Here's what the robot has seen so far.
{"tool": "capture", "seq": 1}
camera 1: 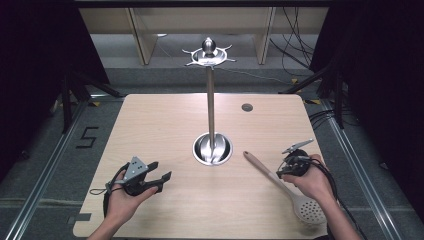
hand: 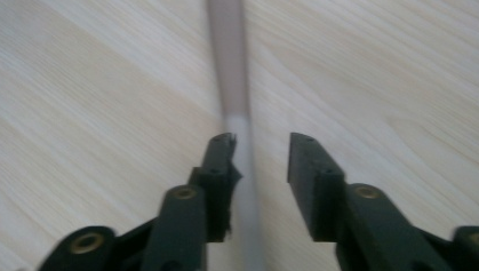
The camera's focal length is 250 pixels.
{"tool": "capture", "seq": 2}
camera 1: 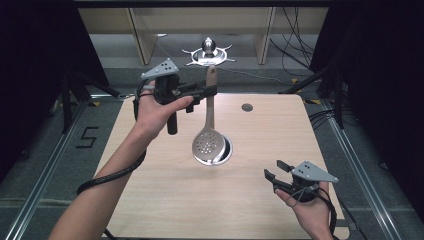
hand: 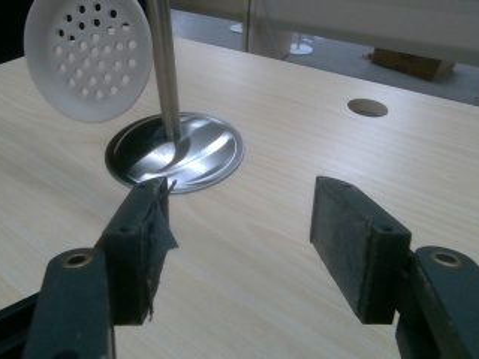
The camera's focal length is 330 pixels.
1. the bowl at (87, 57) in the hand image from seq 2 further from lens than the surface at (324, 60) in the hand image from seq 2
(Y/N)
N.
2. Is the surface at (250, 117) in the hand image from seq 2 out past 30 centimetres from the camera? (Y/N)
Y.
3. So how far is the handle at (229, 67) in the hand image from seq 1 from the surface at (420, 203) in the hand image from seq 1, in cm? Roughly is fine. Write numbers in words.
Fifteen centimetres.
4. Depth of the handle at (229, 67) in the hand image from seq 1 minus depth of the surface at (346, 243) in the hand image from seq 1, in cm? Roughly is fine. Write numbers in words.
Eleven centimetres.
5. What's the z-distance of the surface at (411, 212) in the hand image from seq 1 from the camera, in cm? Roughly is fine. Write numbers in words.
Sixteen centimetres.
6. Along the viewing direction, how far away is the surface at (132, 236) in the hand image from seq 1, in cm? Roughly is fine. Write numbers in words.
Six centimetres.
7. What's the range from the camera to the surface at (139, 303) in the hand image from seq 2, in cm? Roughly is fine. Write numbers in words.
Seven centimetres.
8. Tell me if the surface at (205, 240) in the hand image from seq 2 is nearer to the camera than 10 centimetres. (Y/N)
N.
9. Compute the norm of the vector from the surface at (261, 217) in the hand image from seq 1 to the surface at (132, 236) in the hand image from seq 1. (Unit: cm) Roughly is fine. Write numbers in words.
Eleven centimetres.
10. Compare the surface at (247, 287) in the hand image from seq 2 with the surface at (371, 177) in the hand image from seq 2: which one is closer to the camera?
The surface at (247, 287) in the hand image from seq 2.
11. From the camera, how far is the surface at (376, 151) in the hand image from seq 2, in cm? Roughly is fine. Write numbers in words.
Thirty-six centimetres.
